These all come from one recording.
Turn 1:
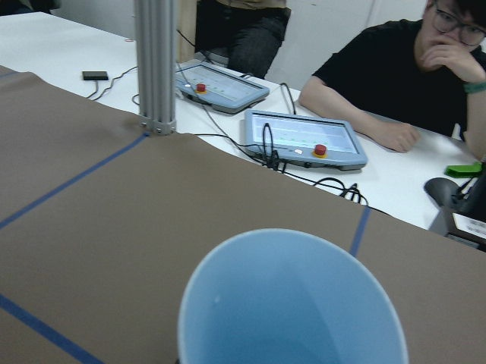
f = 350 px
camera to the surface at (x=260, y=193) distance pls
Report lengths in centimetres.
55 centimeters.
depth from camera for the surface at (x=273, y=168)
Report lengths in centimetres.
77 centimeters.
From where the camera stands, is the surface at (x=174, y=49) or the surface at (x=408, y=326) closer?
The surface at (x=408, y=326).
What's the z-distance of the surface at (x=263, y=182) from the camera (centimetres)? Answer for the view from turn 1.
57 centimeters.
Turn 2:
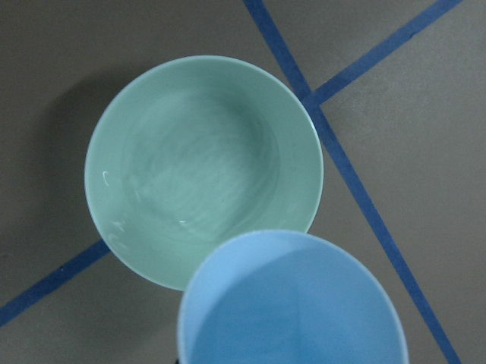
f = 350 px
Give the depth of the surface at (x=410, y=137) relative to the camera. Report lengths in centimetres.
25 centimeters.
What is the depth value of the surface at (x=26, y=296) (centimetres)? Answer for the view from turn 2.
21 centimeters.
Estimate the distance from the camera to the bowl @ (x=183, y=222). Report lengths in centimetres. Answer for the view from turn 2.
22 centimeters.
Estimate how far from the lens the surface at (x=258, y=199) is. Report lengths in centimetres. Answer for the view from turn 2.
22 centimeters.
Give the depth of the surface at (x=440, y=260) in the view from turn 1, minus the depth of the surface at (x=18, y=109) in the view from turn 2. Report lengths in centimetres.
29 centimeters.
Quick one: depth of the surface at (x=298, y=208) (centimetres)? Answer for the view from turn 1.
53 centimeters.
